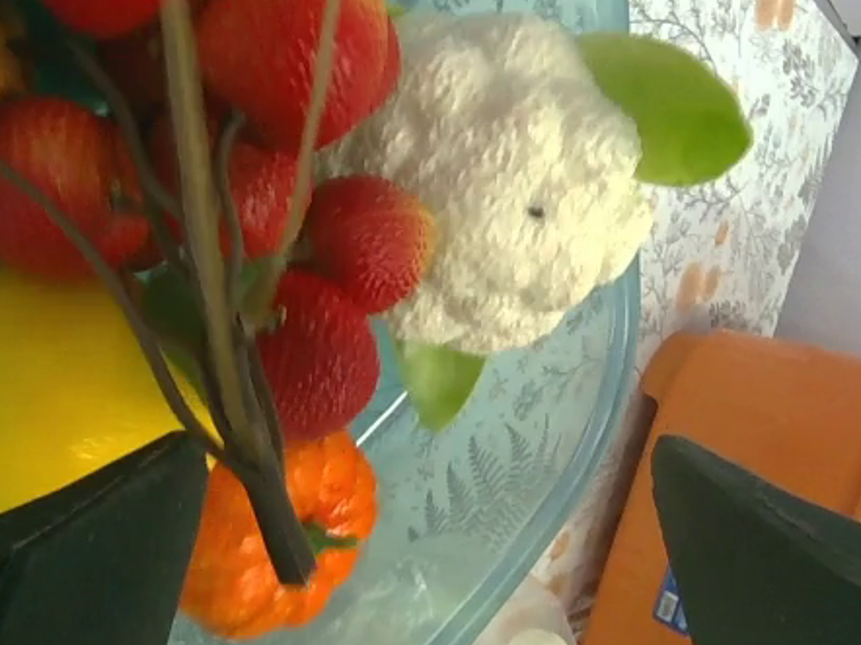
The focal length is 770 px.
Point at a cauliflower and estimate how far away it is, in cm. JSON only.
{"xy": [499, 131], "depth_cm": 21.2}
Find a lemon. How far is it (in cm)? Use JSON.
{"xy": [28, 388], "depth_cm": 15.7}
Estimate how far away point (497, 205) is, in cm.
21.4
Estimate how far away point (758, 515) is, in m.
0.10
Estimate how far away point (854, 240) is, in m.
0.76
